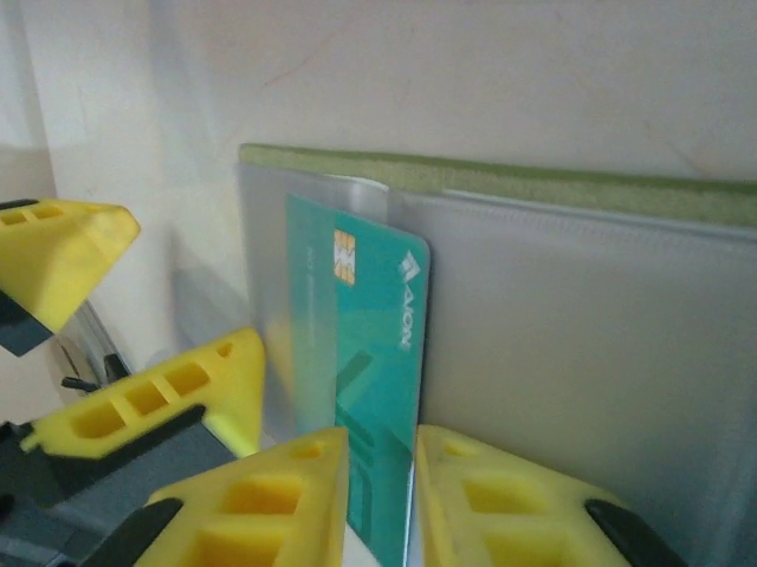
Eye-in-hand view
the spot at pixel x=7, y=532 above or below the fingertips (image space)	below
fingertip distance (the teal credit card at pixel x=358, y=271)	4 centimeters
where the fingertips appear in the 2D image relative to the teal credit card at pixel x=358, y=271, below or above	below
